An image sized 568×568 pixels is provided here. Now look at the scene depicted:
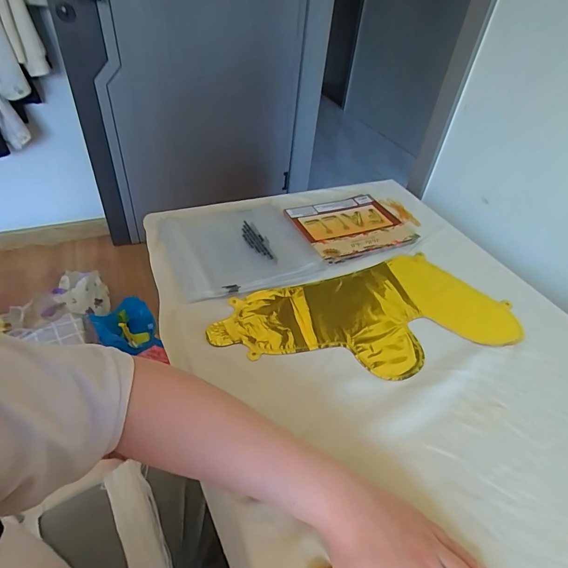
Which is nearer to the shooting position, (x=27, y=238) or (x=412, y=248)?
(x=412, y=248)

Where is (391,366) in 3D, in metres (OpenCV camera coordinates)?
(0.137, 0.106, 0.478)

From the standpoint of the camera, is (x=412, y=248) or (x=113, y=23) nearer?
(x=412, y=248)

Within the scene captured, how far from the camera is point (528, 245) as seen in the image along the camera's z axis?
827 mm

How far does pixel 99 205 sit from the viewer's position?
175.0cm

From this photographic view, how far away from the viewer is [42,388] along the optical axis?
0.912ft

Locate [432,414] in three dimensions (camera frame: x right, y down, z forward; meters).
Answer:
(0.171, 0.151, 0.431)

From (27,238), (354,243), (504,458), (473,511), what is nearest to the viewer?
(473,511)

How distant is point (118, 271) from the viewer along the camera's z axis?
178.3cm

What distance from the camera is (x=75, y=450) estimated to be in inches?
11.26

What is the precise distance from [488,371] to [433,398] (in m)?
0.097

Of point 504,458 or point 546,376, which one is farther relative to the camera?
point 546,376

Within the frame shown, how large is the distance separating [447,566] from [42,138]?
6.150ft

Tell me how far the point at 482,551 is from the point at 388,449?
11.1 centimetres

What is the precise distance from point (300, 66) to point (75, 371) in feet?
5.994

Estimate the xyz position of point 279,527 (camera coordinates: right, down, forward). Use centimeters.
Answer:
(-0.4, 21.6, 33.1)

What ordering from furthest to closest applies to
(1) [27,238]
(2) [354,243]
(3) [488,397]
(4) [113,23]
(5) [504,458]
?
(1) [27,238]
(4) [113,23]
(2) [354,243]
(3) [488,397]
(5) [504,458]

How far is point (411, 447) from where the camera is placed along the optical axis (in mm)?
400

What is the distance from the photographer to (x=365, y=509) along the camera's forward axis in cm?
31.3

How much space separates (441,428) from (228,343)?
270 millimetres

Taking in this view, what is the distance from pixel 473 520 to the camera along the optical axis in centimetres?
35.4

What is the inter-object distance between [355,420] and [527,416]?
21.1 centimetres

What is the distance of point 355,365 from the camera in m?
0.475
